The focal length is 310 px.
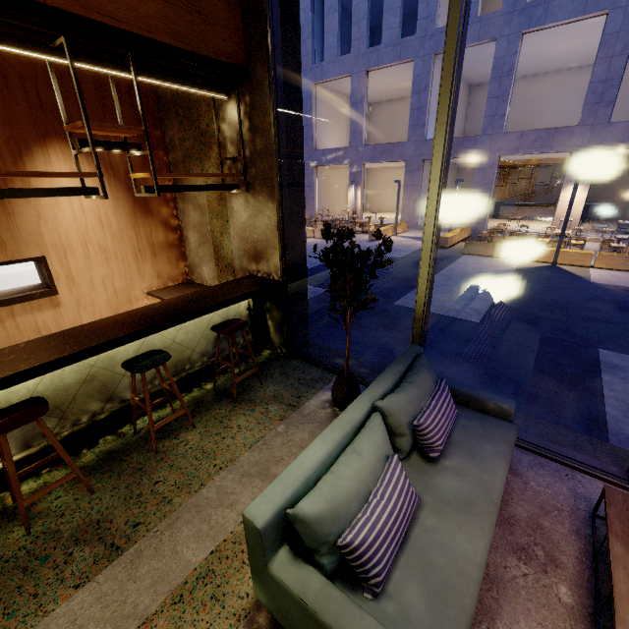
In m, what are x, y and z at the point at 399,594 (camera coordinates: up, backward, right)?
(-1.48, -1.67, 0.45)

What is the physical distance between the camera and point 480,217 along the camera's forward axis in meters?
17.6

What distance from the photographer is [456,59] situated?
248cm

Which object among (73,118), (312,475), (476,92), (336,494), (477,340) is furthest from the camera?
(476,92)

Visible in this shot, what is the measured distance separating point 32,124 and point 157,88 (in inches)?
70.4

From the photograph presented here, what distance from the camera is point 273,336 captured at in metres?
4.96

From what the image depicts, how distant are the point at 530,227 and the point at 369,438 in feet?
68.2

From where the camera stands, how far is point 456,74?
2.53 m

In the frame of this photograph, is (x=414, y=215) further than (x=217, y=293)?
Yes

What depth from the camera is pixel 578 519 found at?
2.47 meters

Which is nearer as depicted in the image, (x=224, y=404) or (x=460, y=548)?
(x=460, y=548)

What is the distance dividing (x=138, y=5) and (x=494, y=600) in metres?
5.31

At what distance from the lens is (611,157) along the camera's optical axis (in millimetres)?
19250

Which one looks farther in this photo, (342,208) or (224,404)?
(342,208)

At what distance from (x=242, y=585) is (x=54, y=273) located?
450 centimetres

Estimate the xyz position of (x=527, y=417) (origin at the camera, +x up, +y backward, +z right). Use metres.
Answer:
(-1.16, -3.54, 2.40)

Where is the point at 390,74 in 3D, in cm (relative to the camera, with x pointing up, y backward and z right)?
(1489, -1948, 472)

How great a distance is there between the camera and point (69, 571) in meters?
2.20

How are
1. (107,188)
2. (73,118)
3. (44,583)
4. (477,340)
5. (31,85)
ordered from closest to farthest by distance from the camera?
(44,583)
(31,85)
(73,118)
(107,188)
(477,340)

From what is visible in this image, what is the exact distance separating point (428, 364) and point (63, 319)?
195 inches

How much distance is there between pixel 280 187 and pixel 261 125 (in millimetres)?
731

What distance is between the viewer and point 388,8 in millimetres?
17062

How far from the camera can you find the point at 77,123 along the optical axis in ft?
8.96
